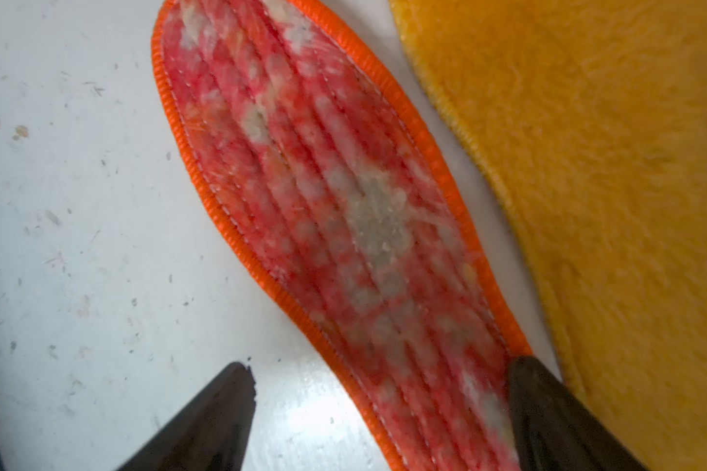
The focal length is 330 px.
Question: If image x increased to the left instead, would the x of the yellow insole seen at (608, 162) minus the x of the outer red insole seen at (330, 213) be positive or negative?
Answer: Negative

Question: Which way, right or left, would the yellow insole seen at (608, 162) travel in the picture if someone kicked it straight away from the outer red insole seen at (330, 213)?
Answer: Right

